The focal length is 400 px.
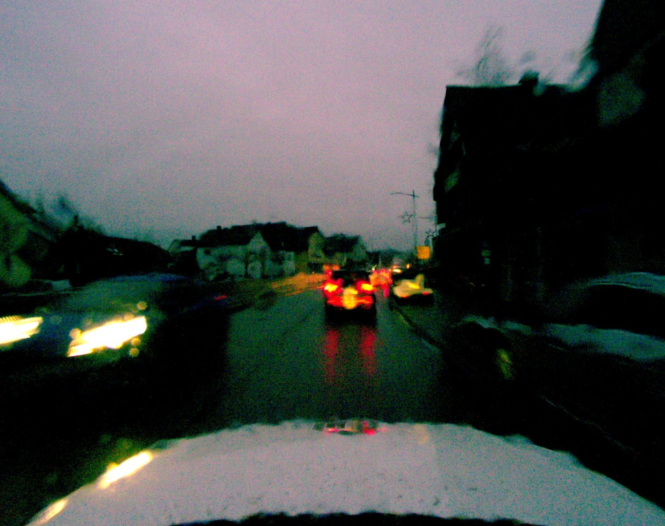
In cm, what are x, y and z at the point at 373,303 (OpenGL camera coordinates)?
(133, -132, -1300)

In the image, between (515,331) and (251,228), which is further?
(251,228)

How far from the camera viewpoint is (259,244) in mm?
74069

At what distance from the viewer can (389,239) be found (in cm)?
4981

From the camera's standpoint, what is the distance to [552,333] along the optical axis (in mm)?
3990

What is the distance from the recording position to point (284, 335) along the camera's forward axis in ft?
32.1

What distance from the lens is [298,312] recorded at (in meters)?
15.2

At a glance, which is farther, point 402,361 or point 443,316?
point 443,316

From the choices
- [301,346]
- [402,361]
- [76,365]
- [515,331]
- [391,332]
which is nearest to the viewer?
[515,331]

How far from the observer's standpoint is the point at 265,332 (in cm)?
1016

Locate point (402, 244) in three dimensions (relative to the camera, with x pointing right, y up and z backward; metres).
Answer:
(8.74, 2.32, -49.68)

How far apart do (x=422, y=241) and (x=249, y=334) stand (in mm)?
41903

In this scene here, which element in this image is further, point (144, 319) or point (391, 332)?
point (391, 332)

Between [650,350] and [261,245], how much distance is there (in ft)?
243

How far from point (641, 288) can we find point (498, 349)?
7.84 feet

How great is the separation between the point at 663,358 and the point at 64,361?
583 cm

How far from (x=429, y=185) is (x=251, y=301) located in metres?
13.6

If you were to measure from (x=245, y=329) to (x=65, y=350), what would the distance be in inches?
220

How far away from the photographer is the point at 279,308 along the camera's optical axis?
16653mm

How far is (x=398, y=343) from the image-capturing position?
328 inches

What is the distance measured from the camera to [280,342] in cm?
866

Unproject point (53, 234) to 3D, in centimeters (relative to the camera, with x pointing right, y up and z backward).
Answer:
(-2447, 242, -3549)

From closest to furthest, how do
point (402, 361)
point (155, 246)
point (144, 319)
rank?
1. point (144, 319)
2. point (402, 361)
3. point (155, 246)
